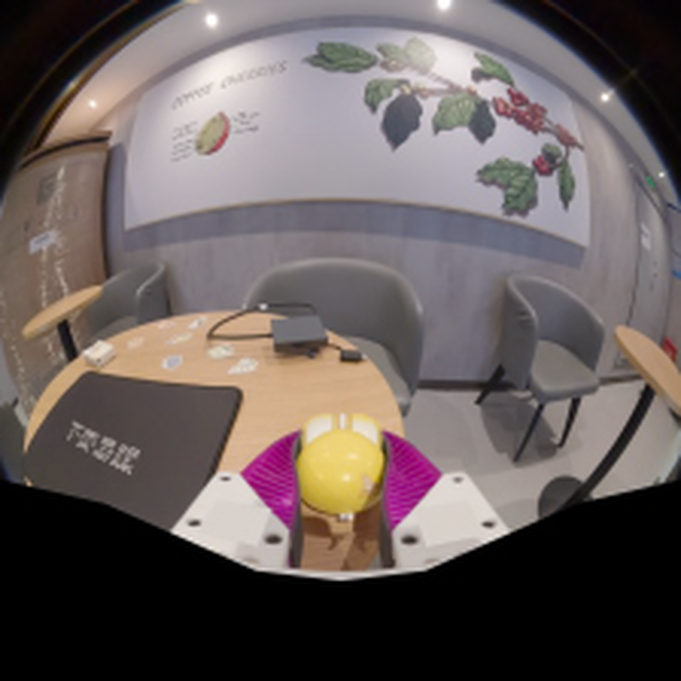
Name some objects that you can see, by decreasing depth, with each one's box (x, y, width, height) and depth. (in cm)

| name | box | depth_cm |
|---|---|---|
| gray chair | [85, 264, 85, 80] | 139.2 |
| gray chair | [477, 274, 128, 185] | 121.9 |
| gray chair | [243, 258, 180, 155] | 109.9 |
| paper sticker | [207, 344, 27, 15] | 36.1 |
| paper sticker | [228, 359, 30, 15] | 32.9 |
| paper sticker | [161, 356, 21, 15] | 32.1 |
| round wooden table | [24, 313, 380, 259] | 28.3 |

